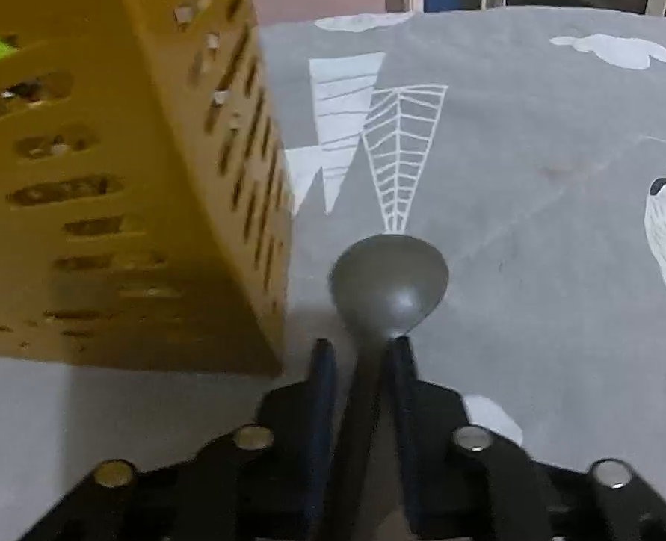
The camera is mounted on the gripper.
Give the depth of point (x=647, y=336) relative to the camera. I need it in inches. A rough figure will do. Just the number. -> 5
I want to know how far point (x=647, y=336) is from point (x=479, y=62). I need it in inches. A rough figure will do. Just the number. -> 6
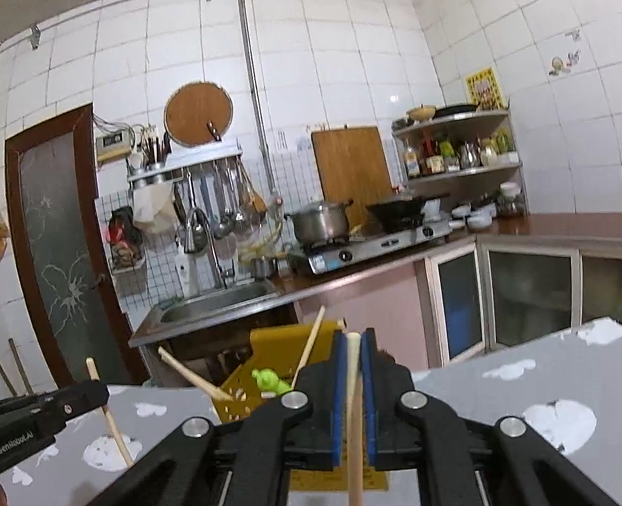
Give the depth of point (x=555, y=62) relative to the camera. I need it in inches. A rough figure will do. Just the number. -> 43
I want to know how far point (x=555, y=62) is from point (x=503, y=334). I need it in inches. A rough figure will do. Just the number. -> 58
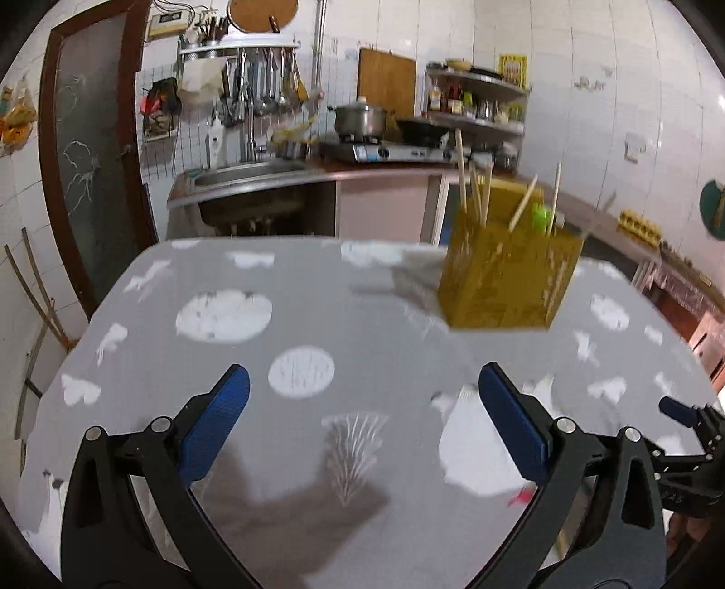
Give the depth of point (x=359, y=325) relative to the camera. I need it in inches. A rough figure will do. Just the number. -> 12
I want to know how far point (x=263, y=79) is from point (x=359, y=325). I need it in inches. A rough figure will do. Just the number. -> 54
